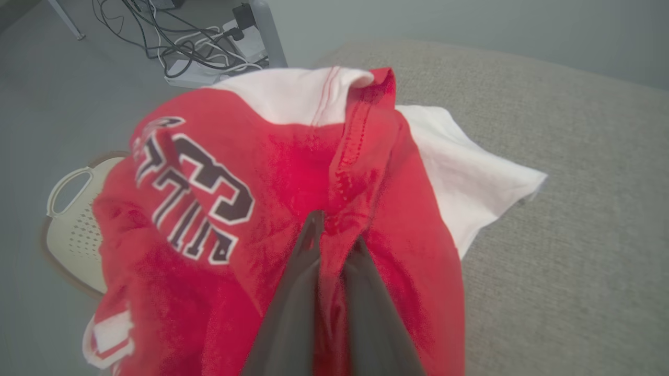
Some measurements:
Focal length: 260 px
(1) How far is the pale perforated basket at column 68, row 219 from me, looking through this camera in m?
Solution: 0.50 metres.
(2) How far is the point at column 62, row 252 from me, looking through this camera in m?
Solution: 0.48 metres.
(3) How far is the point at column 130, row 110 from me, looking through this camera in m?
Solution: 0.82 metres.
(4) How far is the point at column 514, row 23 from me, looking through this camera in m?
Solution: 0.38 metres.
(5) How far is the point at column 484, row 273 from me, looking through this camera in m?
Solution: 0.13 metres.
